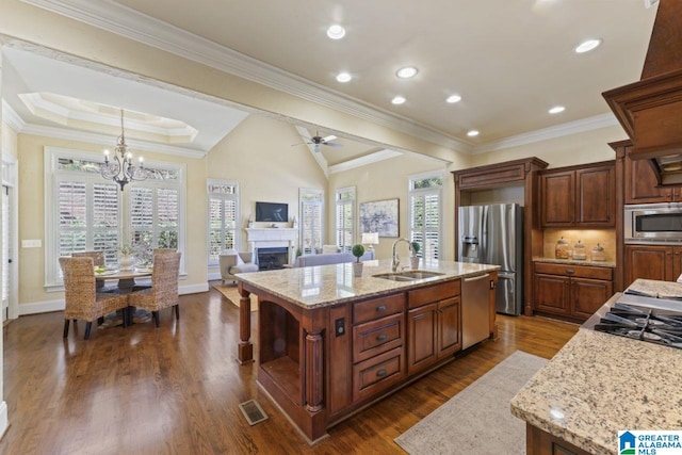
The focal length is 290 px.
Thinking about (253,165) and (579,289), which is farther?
(253,165)

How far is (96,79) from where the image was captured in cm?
318

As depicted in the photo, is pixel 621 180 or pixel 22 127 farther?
pixel 22 127

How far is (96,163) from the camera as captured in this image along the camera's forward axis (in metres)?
5.20

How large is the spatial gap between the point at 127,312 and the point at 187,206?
259 centimetres

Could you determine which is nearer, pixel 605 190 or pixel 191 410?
pixel 191 410

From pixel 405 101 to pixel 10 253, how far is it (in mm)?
6154

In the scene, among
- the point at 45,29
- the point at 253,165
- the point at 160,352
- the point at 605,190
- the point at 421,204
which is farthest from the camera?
the point at 253,165

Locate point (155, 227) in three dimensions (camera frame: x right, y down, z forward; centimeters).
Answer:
(-374, 0, 578)

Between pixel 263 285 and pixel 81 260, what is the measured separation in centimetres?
275

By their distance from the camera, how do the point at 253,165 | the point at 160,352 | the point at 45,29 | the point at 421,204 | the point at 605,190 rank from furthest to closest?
the point at 253,165 > the point at 421,204 > the point at 605,190 > the point at 160,352 > the point at 45,29

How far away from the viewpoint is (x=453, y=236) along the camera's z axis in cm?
552

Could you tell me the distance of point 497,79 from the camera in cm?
319

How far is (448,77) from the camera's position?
124 inches

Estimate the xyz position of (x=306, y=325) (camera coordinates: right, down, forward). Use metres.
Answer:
(-0.23, 0.65, 1.90)

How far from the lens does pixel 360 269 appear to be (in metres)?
2.92

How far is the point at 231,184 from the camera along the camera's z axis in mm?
7762

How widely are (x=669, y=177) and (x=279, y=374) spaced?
3049mm

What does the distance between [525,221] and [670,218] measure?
1.52 metres

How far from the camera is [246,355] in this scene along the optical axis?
3.00 m

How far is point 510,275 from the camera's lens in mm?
4559

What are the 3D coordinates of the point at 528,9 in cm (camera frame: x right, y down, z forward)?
(140, -163, 215)

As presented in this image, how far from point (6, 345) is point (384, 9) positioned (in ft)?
17.4
